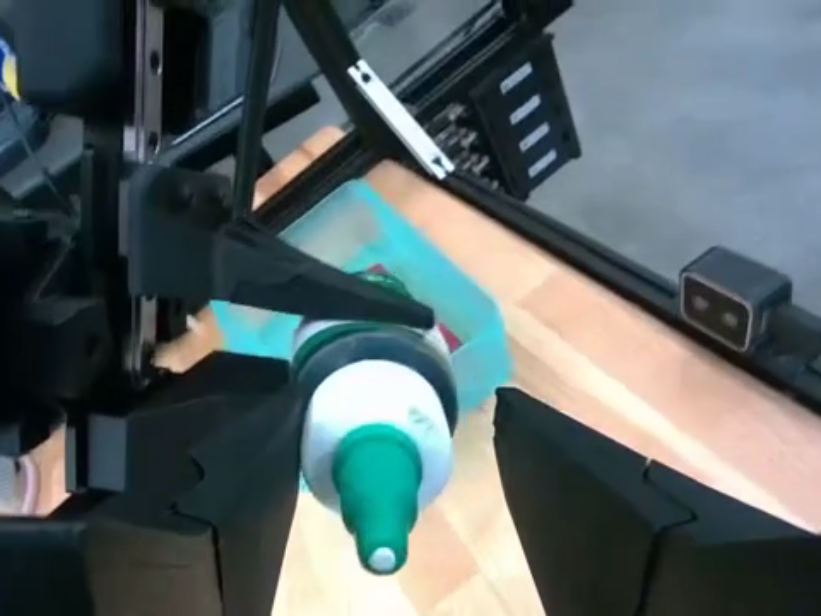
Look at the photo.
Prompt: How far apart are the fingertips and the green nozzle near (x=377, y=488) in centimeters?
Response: 2.8

